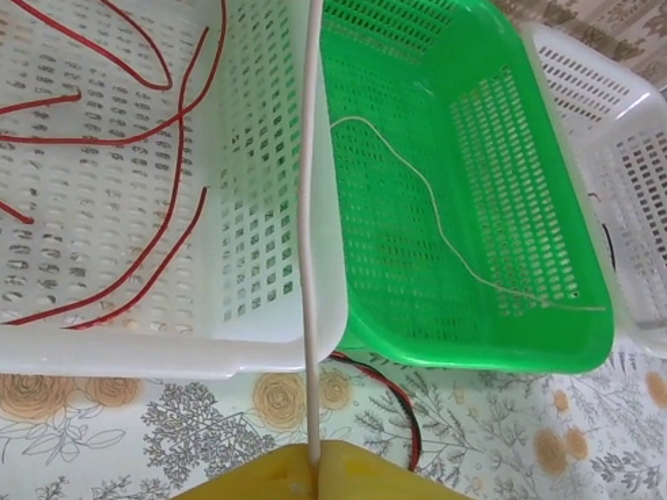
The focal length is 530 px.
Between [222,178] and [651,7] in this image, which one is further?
[651,7]

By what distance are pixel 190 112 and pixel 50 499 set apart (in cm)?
26.9

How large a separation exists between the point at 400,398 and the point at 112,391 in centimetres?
20.5

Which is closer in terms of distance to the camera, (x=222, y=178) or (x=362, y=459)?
(x=362, y=459)

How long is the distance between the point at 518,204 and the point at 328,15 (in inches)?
9.74

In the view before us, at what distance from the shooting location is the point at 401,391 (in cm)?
39.0

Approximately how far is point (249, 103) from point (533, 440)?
14.11 inches

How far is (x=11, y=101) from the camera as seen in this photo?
0.322 meters

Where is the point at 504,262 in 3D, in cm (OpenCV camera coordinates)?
(15.3, 1.2, 48.1)

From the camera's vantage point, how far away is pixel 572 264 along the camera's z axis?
1.433 feet

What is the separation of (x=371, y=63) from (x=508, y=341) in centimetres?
30.1

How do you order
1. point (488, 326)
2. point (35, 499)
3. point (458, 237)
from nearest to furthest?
point (35, 499), point (488, 326), point (458, 237)

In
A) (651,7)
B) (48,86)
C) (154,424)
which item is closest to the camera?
(154,424)

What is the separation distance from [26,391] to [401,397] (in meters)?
0.249

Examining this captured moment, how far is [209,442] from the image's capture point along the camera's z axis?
305 mm

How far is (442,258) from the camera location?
480 mm

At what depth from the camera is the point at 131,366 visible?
19.8 cm

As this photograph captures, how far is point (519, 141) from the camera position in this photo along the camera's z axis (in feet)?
1.638

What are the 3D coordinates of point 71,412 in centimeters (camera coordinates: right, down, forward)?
(-14.1, 8.7, 27.2)

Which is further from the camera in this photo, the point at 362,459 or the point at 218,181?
the point at 218,181

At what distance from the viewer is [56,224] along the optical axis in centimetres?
30.6

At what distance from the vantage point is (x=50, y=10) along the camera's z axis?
36.6 cm

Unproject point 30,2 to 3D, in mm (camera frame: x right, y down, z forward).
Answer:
(-209, -171, 361)
